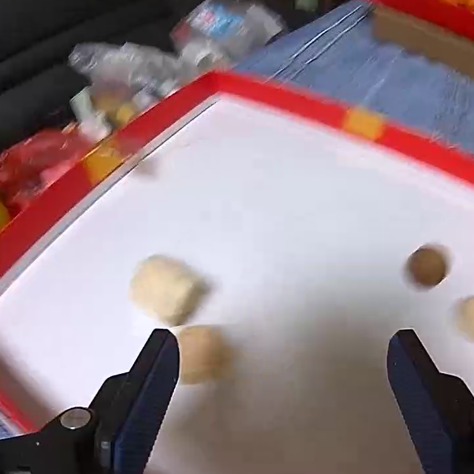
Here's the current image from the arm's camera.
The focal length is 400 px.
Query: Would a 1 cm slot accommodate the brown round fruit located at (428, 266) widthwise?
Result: No.
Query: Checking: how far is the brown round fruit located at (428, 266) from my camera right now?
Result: 8.0 in.
